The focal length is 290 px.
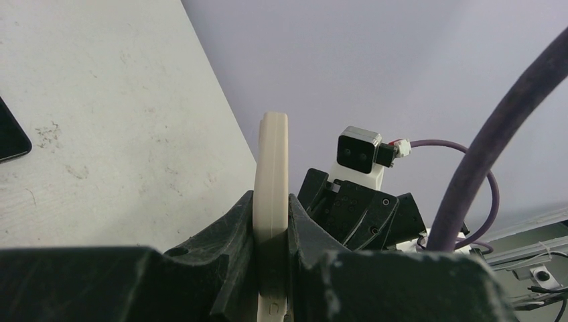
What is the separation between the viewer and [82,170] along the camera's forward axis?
328 mm

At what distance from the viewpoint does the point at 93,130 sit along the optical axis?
0.362 m

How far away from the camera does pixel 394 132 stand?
784 millimetres

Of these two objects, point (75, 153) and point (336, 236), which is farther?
point (75, 153)

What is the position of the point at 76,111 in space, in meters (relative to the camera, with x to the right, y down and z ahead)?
(-0.252, -0.066, 0.351)

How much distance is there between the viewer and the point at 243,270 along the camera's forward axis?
0.274 ft

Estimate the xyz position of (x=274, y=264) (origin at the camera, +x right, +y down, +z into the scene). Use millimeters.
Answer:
(-3, 36, 104)

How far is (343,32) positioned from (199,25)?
1.329 ft

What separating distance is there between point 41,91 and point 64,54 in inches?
3.02

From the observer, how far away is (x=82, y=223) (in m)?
0.307

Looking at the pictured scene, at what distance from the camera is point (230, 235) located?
0.088 metres

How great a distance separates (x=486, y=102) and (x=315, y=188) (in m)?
0.671

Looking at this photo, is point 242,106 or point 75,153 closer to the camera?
point 75,153

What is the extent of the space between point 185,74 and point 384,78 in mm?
494

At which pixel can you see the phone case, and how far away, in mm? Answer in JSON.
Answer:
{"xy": [272, 161], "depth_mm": 113}

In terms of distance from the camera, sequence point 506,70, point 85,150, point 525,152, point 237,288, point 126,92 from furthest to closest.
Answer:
1. point 525,152
2. point 506,70
3. point 126,92
4. point 85,150
5. point 237,288

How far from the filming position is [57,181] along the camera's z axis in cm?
29.9

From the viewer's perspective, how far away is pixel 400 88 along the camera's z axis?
75.3 centimetres
